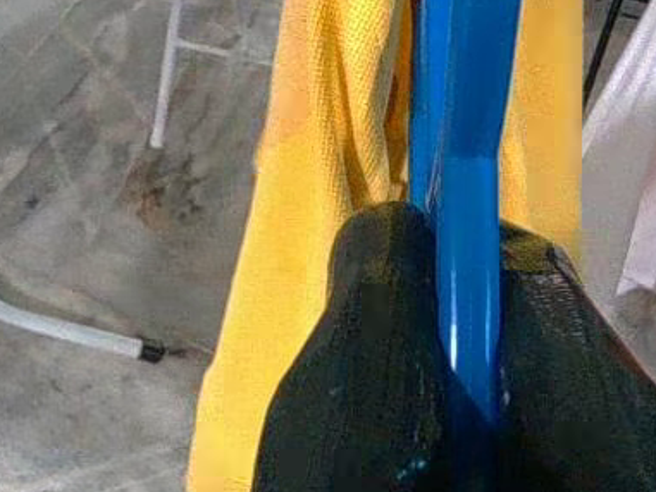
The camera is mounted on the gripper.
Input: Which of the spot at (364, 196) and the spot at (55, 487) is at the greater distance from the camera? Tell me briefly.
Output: The spot at (55, 487) is further.
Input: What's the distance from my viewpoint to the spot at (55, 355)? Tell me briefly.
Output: The depth is 96.4 centimeters.
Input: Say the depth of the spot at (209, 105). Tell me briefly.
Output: Estimated at 133.8 centimeters.
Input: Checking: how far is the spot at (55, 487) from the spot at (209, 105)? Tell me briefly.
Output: Around 73.2 centimeters.
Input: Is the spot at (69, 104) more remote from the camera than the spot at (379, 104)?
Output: Yes.
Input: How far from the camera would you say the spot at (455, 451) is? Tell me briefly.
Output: Around 6.6 centimeters.
